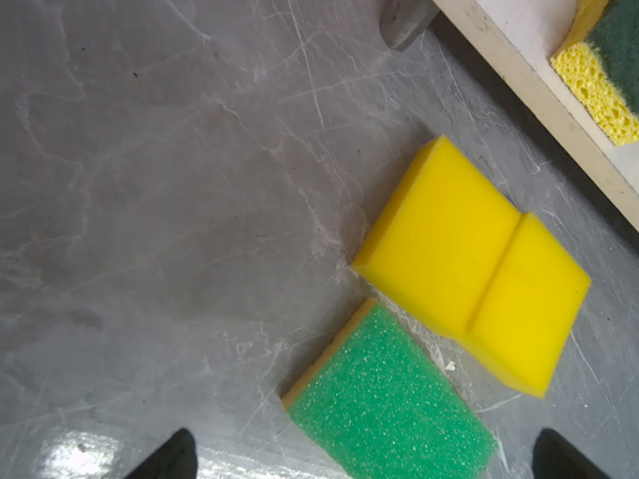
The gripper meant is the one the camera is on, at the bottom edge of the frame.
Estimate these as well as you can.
The lateral offset of the green sponge at pixel (374, 404) from the gripper fingertips is 0.2 inches right.
In the left-right direction, the yellow block at pixel (474, 267) is displaced from the claw by 2.5 inches right.
